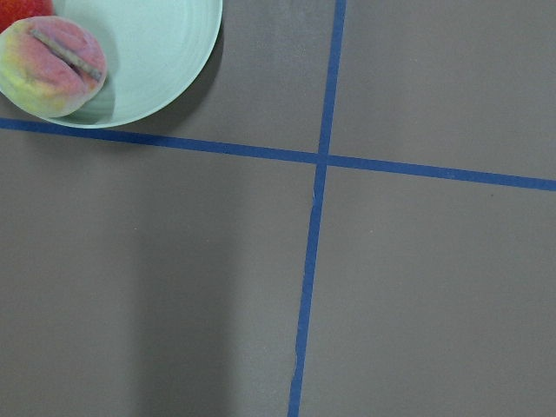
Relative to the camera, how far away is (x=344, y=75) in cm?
39.0

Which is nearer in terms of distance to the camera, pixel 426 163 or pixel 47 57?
pixel 47 57

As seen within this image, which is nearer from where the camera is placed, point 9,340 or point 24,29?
point 24,29

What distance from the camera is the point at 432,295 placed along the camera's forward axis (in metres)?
0.39

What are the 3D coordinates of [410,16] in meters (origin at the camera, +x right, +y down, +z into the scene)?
(0.130, -0.187, 0.392)

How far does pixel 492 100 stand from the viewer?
393 millimetres

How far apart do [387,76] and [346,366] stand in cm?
28.5

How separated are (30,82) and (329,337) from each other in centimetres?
33.8

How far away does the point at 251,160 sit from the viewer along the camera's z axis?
1.271 feet

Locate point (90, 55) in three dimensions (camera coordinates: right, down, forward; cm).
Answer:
(-15.7, -12.8, 33.6)

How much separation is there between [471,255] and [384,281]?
89 mm

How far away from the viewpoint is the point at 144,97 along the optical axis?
1.232 ft

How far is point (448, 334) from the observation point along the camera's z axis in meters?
0.39

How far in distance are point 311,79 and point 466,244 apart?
221 millimetres

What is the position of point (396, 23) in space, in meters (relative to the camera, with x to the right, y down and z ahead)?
(0.116, -0.180, 0.392)

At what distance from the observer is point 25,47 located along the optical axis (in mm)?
306

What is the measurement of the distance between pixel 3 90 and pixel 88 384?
0.27 meters

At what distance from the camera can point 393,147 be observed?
0.39 m

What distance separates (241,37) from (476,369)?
0.40 m

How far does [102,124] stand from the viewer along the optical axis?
0.36 metres

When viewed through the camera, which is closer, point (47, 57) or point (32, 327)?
point (47, 57)
